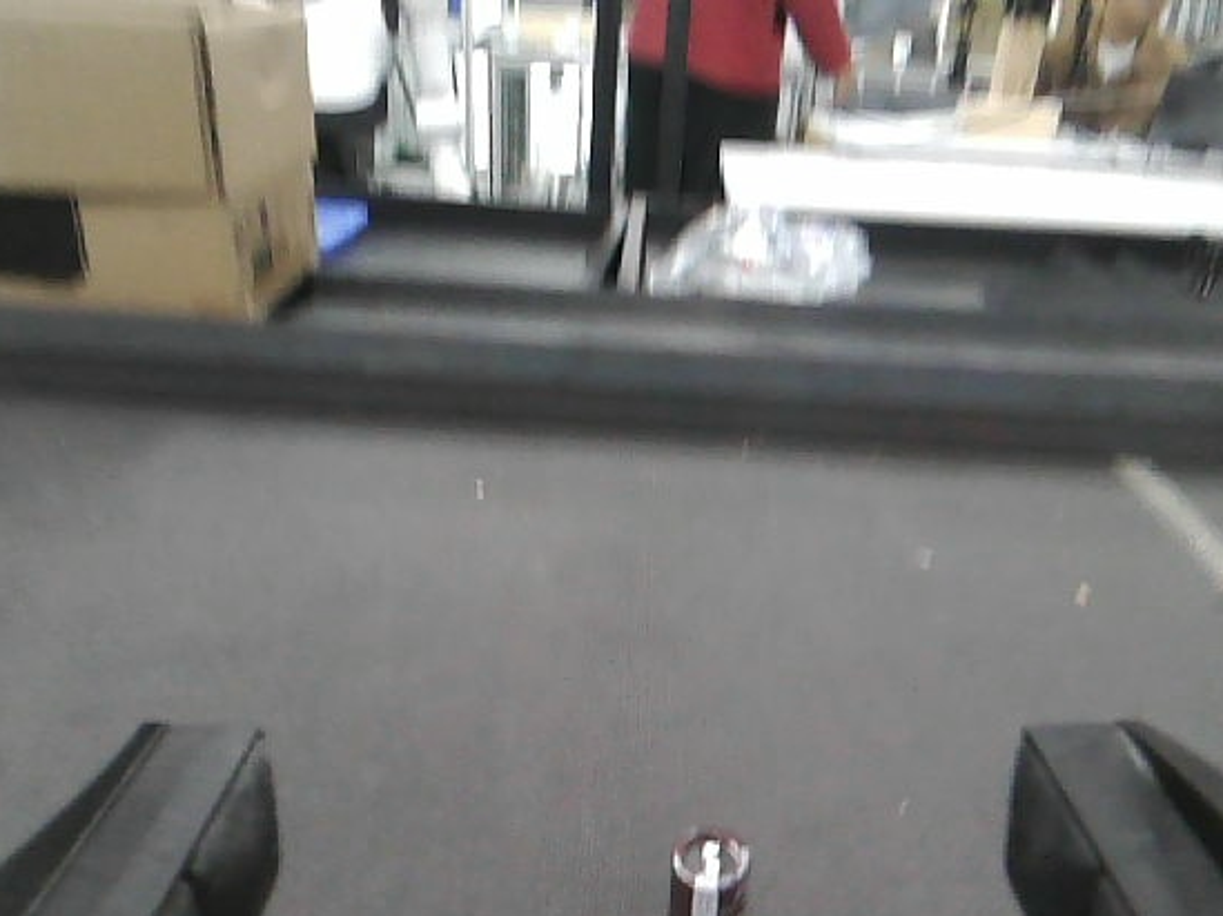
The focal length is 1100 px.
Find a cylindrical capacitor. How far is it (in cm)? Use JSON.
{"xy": [711, 856], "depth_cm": 42.1}
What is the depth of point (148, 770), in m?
0.101
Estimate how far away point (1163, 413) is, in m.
0.850
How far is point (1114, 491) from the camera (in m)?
0.817
